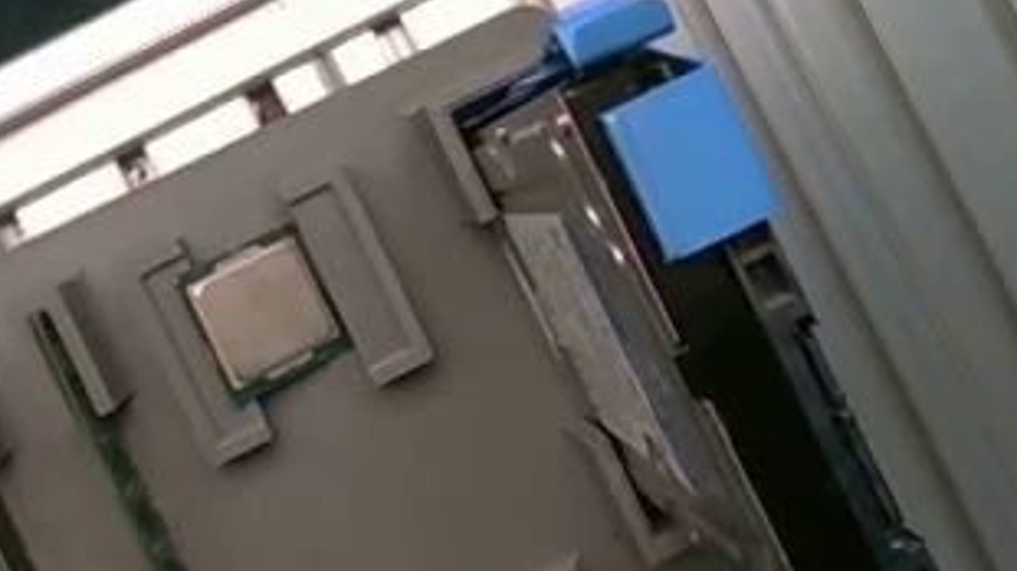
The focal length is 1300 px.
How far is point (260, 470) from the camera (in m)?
0.348
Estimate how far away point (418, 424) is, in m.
0.350
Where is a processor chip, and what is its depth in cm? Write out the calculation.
Position in the image: (257, 306)
Edges: (232, 253), (294, 376)
Apparent size = √((294 - 232)² + (376 - 253)²) = 138 px
Actual size ≈ 3.7 cm
Distance from the camera = focal length × actual size / apparent size = 1300 × 3.7 / 138 = 34.9 cm
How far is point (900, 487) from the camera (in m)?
0.362
